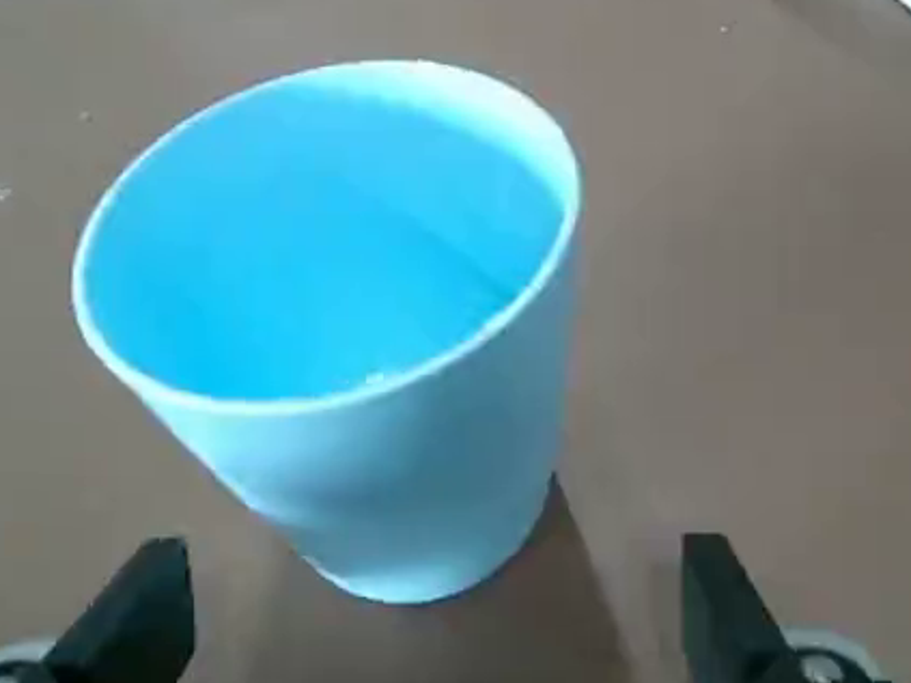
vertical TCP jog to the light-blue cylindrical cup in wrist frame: Up by 5 cm.
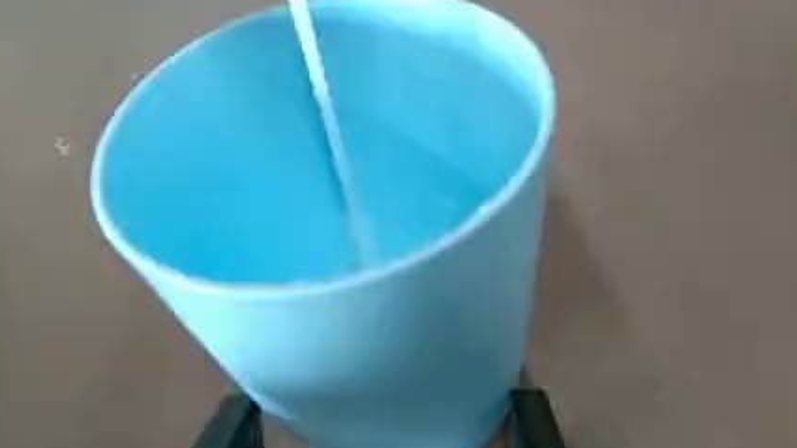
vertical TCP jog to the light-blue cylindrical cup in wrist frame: Up by 3 cm.
